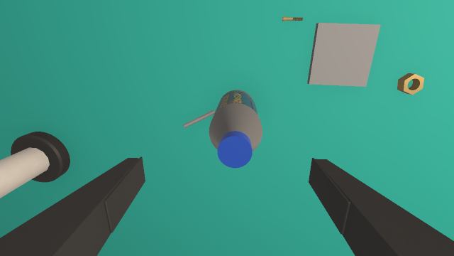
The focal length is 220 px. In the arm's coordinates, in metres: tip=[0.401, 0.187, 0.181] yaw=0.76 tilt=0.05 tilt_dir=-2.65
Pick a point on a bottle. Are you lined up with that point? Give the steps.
Bottle: at (235, 124)
Where the gripper would land: (235, 88)
Error right in the picture ~ 0.003 m
Error up in the picture ~ -0.013 m
Picture right, in the arm's axes = (cos(yaw), sin(yaw)) = (cos(0.76), sin(0.76)) = (0.725, 0.689)
Picture up, in the arm's axes = (-sin(yaw), cos(yaw)) = (-0.689, 0.725)
Move = error right * picture right + error up * picture up = 0.003 * (0.725, 0.689) + (-0.013) * (-0.689, 0.725) = (0.011, -0.007) m
Goal = tip + move = (0.401, 0.187) + (0.011, -0.007) = (0.412, 0.180) m
Distance to move = sqrt(0.011**2 + (-0.007)**2) = 0.013 m
Lined up (within 0.02 m)? 0.013 < 0.02, so yes
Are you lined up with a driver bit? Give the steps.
Driver bit: at (199, 119)
Where the gripper would land: (235, 88)
Error right in the picture ~ -0.056 m
Error up in the picture ~ -0.047 m
Picture right, in the arm's axes = (cos(yaw), sin(yaw)) = (cos(0.76), sin(0.76)) = (0.725, 0.689)
Picture up, in the arm's axes = (-sin(yaw), cos(yaw)) = (-0.689, 0.725)
Move = error right * picture right + error up * picture up = -0.056 * (0.725, 0.689) + (-0.047) * (-0.689, 0.725) = (-0.008, -0.073) m
Goal = tip + move = (0.401, 0.187) + (-0.008, -0.073) = (0.393, 0.114) m
Distance to move = sqrt((-0.008)**2 + (-0.073)**2) = 0.073 m
Lined up (within 0.02 m)? 0.073 >= 0.02, so no
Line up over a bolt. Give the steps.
Bolt: at (291, 18)
Where the gripper would land: (235, 88)
Error right in the picture ~ 0.074 m
Error up in the picture ~ 0.097 m
Picture right, in the arm's axes = (cos(yaw), sin(yaw)) = (cos(0.76), sin(0.76)) = (0.725, 0.689)
Picture up, in the arm's axes = (-sin(yaw), cos(yaw)) = (-0.689, 0.725)
Move = error right * picture right + error up * picture up = 0.074 * (0.725, 0.689) + 0.097 * (-0.689, 0.725) = (-0.013, 0.121) m
Goal = tip + move = (0.401, 0.187) + (-0.013, 0.121) = (0.388, 0.308) m
Distance to move = sqrt((-0.013)**2 + 0.121**2) = 0.122 m
Lined up before the move (within 0.02 m)? 0.122 >= 0.02, so no
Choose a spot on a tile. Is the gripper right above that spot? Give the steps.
Tile: at (342, 54)
Where the gripper would land: (235, 88)
Error right in the picture ~ 0.149 m
Error up in the picture ~ 0.052 m
Picture right, in the arm's axes = (cos(yaw), sin(yaw)) = (cos(0.76), sin(0.76)) = (0.725, 0.689)
Picture up, in the arm's axes = (-sin(yaw), cos(yaw)) = (-0.689, 0.725)
Move = error right * picture right + error up * picture up = 0.149 * (0.725, 0.689) + 0.052 * (-0.689, 0.725) = (0.072, 0.140) m
Goal = tip + move = (0.401, 0.187) + (0.072, 0.140) = (0.473, 0.327) m
Distance to move = sqrt(0.072**2 + 0.140**2) = 0.157 m
Lined up (within 0.02 m)? 0.157 >= 0.02, so no
